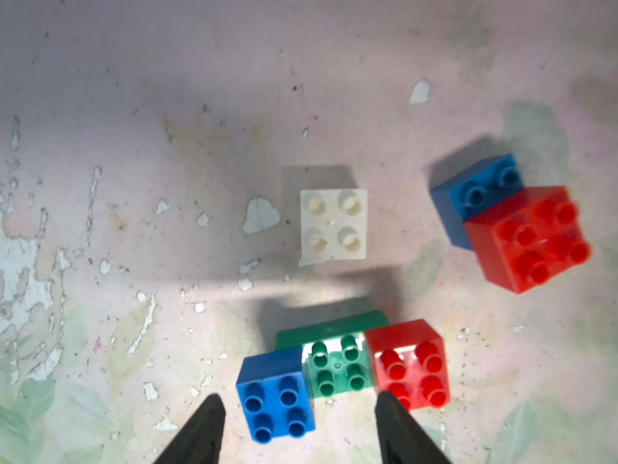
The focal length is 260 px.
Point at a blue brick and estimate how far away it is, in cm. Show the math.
Location: (272, 390)
Edges: (241, 402), (306, 390)
Span in the image = √((306 − 241)² + (402 − 390)²) = 66 px
Actual span ≈ 3.0 cm
Depth = focal length × actual span / span in the image = 260 × 3.0 / 66 = 11.8 cm
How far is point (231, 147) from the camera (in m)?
0.14
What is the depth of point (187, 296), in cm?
15.1
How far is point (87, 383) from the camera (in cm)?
16.3
